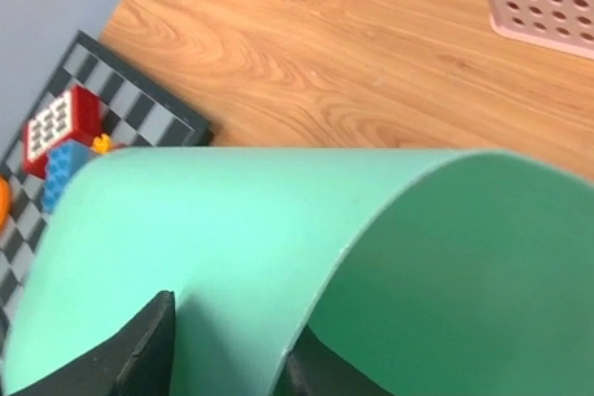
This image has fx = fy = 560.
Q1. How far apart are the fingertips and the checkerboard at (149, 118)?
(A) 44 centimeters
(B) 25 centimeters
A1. A

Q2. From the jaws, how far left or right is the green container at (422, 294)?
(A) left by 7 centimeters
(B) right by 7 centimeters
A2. B

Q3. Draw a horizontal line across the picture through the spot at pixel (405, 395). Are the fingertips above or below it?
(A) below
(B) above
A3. B

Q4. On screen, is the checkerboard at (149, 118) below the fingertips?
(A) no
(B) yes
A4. A

